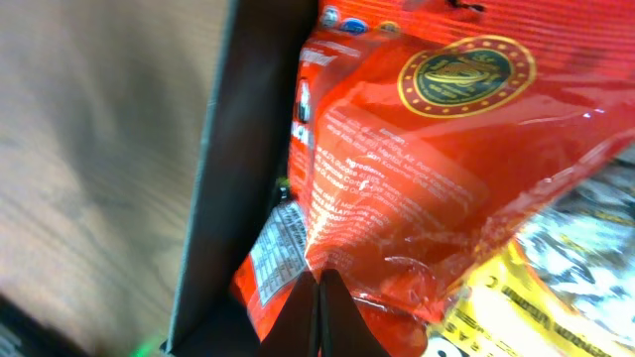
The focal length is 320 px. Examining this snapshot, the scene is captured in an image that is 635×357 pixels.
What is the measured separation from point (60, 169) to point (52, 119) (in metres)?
0.04

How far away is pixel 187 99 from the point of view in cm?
20.4

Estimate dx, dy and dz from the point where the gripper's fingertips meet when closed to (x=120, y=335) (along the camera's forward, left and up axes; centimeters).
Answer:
(19.9, 17.8, -11.1)

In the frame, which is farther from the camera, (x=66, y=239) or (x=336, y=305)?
(x=66, y=239)

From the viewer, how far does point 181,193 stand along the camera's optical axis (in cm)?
22.4

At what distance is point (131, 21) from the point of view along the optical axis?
207 mm

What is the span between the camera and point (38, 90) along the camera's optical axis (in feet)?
0.85

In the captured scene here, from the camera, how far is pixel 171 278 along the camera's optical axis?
0.814ft

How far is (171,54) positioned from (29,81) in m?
0.16

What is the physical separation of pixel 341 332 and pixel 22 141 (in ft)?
1.16

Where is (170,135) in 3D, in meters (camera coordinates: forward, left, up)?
(0.216, 0.097, 0.028)

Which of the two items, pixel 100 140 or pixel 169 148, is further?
pixel 100 140

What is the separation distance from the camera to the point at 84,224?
0.907 feet

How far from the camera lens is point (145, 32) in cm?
20.5

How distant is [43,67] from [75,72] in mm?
39

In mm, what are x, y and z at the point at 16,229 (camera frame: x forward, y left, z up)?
(324, 303, -54)

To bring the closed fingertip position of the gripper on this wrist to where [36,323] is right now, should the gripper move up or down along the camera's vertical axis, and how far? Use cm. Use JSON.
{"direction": "down", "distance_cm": 12.7}

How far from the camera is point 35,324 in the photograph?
35.3cm

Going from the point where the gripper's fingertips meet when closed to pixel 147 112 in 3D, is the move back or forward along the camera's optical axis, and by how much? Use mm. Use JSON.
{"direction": "forward", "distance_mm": 125}

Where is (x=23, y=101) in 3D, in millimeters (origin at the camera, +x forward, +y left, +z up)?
(271, 248, 64)

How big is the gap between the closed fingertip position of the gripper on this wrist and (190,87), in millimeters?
160

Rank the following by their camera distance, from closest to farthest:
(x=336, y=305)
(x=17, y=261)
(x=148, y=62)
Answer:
(x=336, y=305) → (x=148, y=62) → (x=17, y=261)

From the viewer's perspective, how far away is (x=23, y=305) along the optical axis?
0.35m

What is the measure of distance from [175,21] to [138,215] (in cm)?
14.4

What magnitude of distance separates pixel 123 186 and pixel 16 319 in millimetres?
261

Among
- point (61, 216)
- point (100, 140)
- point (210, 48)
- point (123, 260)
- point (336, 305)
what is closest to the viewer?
point (336, 305)

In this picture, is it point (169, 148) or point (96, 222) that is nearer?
point (169, 148)
